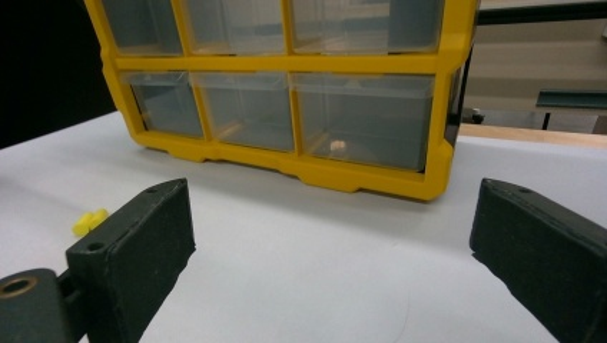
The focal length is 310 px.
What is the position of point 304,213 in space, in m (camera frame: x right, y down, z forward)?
(0.001, 0.036, 0.264)

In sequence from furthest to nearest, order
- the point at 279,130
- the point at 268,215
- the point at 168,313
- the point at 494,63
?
the point at 494,63
the point at 279,130
the point at 268,215
the point at 168,313

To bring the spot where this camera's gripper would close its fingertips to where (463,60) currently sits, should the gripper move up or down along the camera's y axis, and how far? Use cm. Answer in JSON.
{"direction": "up", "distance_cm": 7.8}

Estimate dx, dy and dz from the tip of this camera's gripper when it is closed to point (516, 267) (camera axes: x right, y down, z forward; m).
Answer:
(0.045, 0.018, -0.035)

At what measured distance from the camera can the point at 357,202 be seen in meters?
0.27

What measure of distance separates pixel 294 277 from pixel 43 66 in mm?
1503

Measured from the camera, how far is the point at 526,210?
0.07 metres

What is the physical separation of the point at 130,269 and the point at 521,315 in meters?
0.19

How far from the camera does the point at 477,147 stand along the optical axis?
34.0cm

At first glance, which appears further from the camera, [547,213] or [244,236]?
[244,236]

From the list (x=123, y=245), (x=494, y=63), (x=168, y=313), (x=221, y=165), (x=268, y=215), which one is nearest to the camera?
(x=123, y=245)

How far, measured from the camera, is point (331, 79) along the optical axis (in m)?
0.25

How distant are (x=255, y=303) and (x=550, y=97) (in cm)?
136.5

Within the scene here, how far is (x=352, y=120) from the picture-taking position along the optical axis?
0.27 meters

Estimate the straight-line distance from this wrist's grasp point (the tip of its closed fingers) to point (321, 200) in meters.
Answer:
0.17

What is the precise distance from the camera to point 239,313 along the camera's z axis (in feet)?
0.60

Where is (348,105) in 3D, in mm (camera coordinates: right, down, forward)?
(38, -55, 260)

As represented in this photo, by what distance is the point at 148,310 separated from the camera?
6.9cm

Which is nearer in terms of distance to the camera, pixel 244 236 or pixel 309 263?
pixel 309 263

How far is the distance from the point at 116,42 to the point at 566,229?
1.432ft

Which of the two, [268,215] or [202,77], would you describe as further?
[202,77]

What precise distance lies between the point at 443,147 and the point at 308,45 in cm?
13.2

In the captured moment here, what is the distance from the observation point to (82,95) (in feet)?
4.41

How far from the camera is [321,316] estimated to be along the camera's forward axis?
17.6 centimetres

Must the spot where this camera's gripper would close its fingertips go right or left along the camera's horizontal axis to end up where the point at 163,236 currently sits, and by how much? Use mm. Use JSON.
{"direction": "left", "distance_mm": 43}

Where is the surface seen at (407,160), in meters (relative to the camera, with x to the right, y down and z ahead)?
(0.086, -0.009, 0.256)

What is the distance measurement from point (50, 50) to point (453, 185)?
1543 millimetres
